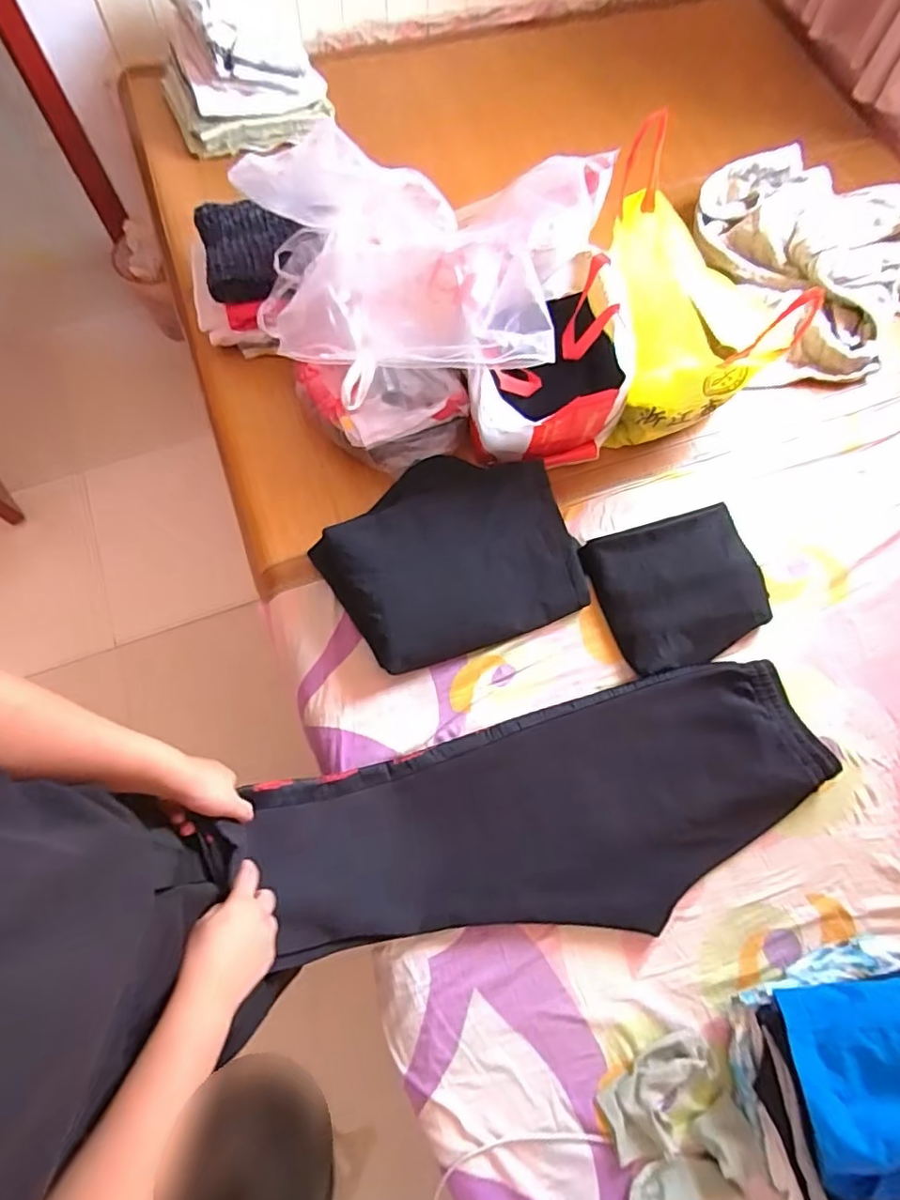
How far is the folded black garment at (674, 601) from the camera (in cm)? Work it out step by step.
Endpoints: (602, 614), (760, 568)
Real span: about 28.9 cm
Span in the image = sqrt((760 - 602)^2 + (614 - 568)^2) = 165 px
Focal length: about 570 px
Distance from the camera = focal length * real span / span in the image = 570 * 28.9 / 165 = 99.8 cm
